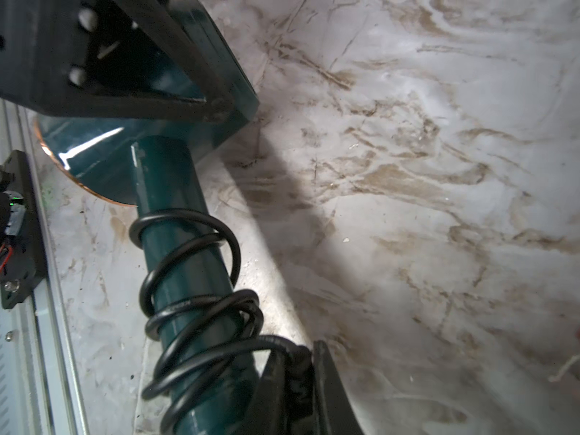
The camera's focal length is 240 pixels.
- How much distance lies between the surface at (132, 388) and the surface at (488, 182), point to point?
- 28.5 cm
- So how far away from us is the surface at (495, 158) in this picture?
- 12.7 cm
- At what distance from the camera does the surface at (132, 388) appear?
- 20.3 cm
